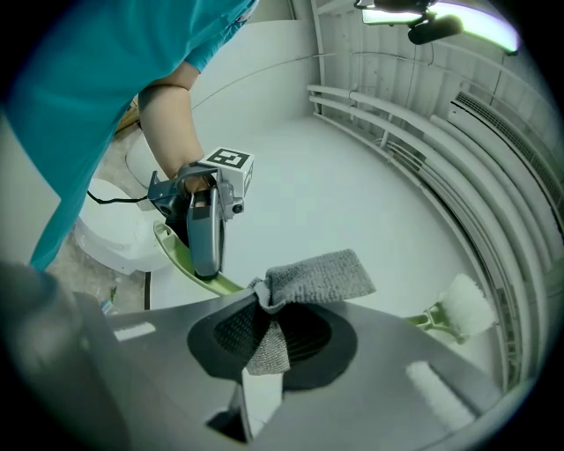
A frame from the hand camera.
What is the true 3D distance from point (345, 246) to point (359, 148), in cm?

115.5 centimetres

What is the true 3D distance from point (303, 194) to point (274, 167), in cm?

45.5 centimetres

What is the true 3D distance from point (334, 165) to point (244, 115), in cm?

153.7 centimetres

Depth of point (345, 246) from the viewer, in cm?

74.4 centimetres

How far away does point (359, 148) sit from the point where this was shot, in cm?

120.4 centimetres

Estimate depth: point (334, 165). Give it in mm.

1116 millimetres

